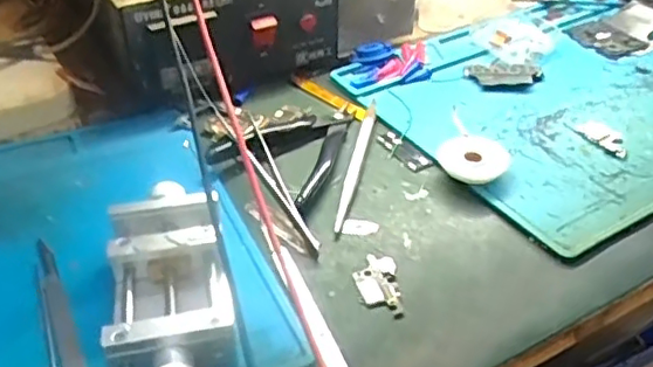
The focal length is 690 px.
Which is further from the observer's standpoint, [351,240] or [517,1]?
[517,1]

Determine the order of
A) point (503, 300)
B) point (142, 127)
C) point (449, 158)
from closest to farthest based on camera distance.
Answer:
point (503, 300) → point (449, 158) → point (142, 127)

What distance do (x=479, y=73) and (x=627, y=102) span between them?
113 mm

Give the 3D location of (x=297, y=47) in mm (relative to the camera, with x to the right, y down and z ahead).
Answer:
(-22, -104, 523)

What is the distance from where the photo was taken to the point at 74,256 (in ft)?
1.256

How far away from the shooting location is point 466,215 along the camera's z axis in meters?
0.413

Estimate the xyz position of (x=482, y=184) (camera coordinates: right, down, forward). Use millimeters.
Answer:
(97, 0, 424)

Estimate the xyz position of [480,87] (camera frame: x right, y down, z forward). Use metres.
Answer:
(0.118, -0.074, 0.522)

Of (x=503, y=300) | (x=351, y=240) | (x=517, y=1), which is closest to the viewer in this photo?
(x=503, y=300)

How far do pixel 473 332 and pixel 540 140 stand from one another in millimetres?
181

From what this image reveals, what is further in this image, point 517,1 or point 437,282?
point 517,1

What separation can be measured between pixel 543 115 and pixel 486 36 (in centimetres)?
11.8

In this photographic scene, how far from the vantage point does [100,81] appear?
52.6cm

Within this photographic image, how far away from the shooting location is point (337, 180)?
0.437m

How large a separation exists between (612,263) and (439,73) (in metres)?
0.219

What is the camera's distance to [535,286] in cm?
36.4

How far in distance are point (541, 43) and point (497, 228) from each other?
239 mm

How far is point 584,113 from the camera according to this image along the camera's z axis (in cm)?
49.3

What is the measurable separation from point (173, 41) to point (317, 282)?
0.197 meters

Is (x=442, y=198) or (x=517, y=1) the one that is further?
(x=517, y=1)

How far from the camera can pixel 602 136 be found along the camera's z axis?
467mm

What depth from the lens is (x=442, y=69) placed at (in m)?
0.541

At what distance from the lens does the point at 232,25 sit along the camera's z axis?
0.490 metres
